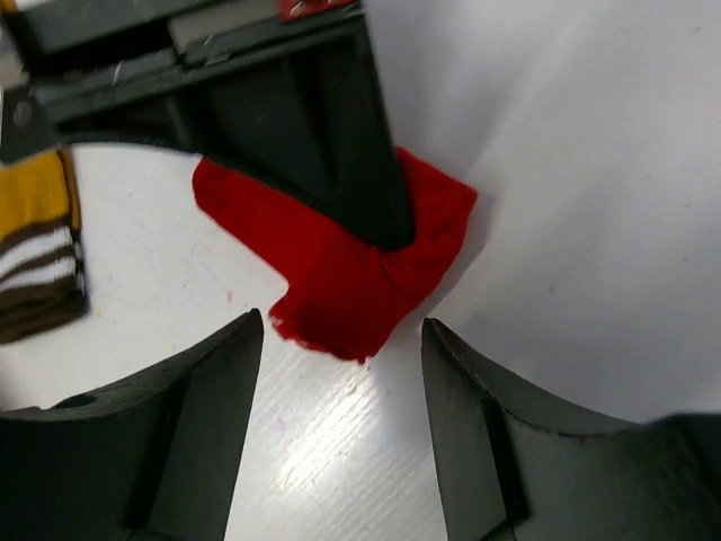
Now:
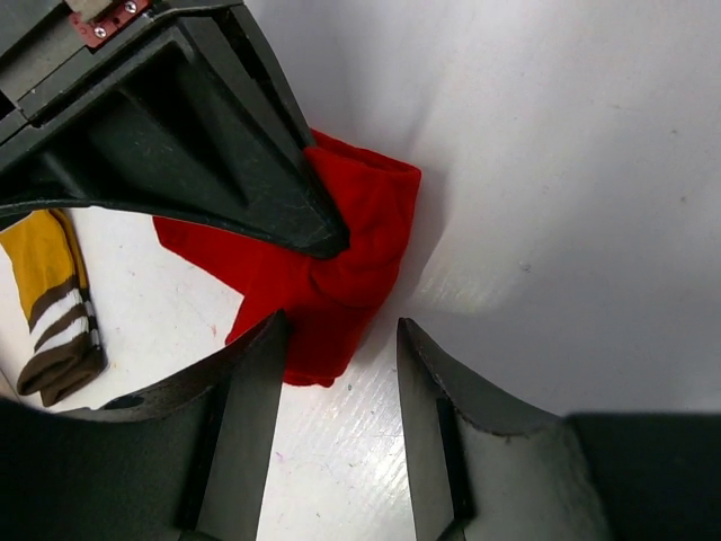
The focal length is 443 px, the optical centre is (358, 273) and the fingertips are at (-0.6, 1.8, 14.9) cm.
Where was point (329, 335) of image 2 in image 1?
[376, 316]
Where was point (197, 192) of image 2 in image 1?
[293, 165]
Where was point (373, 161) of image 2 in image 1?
[439, 174]
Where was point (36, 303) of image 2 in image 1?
[12, 233]
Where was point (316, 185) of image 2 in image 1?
[404, 184]
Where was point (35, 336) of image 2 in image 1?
[3, 267]
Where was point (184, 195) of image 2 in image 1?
[278, 165]
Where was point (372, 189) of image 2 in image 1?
[448, 199]
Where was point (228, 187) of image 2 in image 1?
[327, 168]
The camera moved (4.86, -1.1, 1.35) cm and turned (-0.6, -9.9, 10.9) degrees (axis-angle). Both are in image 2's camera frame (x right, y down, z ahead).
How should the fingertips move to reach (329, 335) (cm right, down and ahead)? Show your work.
In image 1: (376, 316)
Lens distortion: small
Without the rotation = (376, 316) rotated by (0.6, 9.9, -10.9) degrees = (461, 301)
Parallax in x = 461 - 329 = 132 px
Pixels from centre = 461 - 358 = 103 px
Depth = (focal length * move right - pixels from centre * move ahead) / parallax = (443 * 4.86 - 103 * 1.35) / 132 = (2152.98 - 139.05) / 132 = 2013.93 / 132 = 15.3 cm
Right of the camera = (x - centre x) * depth / focal length = (329 - 358) * 15.3 / 443 = -1.0 cm
Down from the camera = (y - centre y) * depth / focal length = (335 - 273) * 15.3 / 443 = 2.1 cm
Offset = (right, down, depth) - fingertips = (-1.0, 2.1, 15.3) - (-0.6, 1.8, 14.9) = (-0.4, 0.3, 0.4) cm
Between the fingers? yes
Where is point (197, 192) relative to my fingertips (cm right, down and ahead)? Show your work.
In image 1: (293, 165)
Lens distortion: small
Without the rotation = (293, 165) rotated by (0.6, 9.9, -10.9) degrees = (350, 169)
Parallax in x = 350 - 197 = 153 px
Pixels from centre = 350 - 358 = -8 px
Depth = (focal length * move right - pixels from centre * move ahead) / parallax = (443 * 4.86 - (-8) * 1.35) / 153 = (2152.98 - (-10.8)) / 153 = 2163.78 / 153 = 14.1 cm
Right of the camera = (x - centre x) * depth / focal length = (197 - 358) * 14.1 / 443 = -5.1 cm
Down from the camera = (y - centre y) * depth / focal length = (192 - 273) * 14.1 / 443 = -2.6 cm
Offset = (right, down, depth) - fingertips = (-5.1, -2.6, 14.1) - (-0.6, 1.8, 14.9) = (-4.5, -4.4, -0.8) cm
Between the fingers? no
